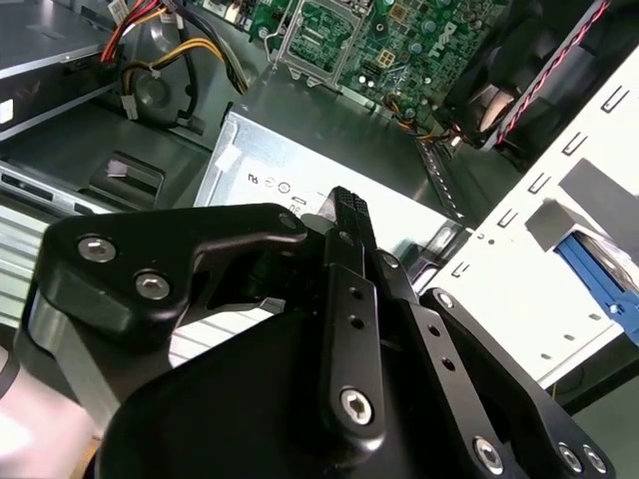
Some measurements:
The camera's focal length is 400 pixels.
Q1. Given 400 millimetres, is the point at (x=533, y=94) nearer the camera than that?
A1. yes

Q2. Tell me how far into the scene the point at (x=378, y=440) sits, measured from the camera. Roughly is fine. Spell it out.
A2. sixty-one millimetres

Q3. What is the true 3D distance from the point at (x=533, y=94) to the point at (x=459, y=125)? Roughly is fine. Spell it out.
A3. sixty-seven millimetres

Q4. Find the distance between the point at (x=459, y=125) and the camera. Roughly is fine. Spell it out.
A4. two hundred thirty-five millimetres

